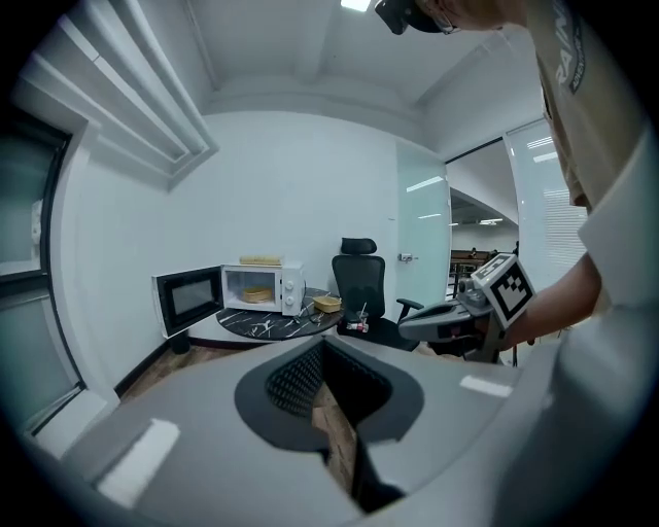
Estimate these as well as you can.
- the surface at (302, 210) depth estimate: 53 in
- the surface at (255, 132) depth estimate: 46 in
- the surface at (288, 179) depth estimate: 51 in
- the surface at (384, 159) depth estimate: 59 in
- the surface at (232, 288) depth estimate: 32 in
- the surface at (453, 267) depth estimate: 94 in
